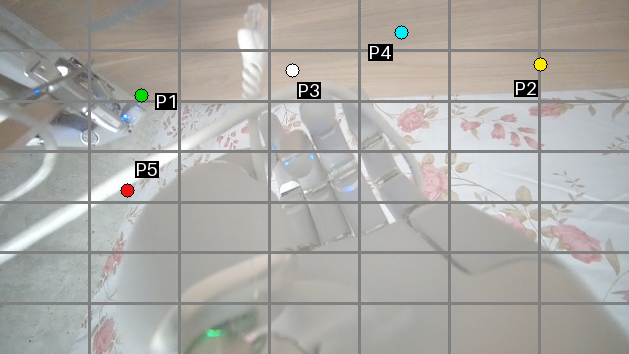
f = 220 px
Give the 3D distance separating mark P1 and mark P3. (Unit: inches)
around 25 in
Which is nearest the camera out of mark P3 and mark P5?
mark P3
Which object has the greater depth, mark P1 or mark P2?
mark P1
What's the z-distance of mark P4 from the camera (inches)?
around 13 in
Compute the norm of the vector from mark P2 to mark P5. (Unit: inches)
around 44 in
